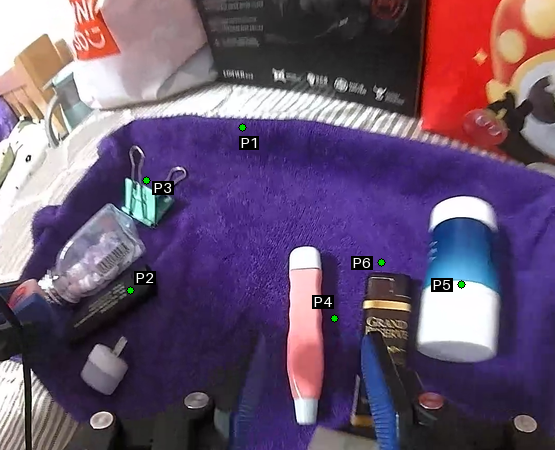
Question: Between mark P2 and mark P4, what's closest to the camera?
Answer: mark P4

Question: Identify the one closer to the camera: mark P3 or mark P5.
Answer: mark P5

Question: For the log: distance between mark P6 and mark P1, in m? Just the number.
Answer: 0.128

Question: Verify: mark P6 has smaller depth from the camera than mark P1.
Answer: yep

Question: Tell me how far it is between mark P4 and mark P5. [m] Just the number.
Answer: 0.065

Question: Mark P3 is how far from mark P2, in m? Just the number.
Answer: 0.103

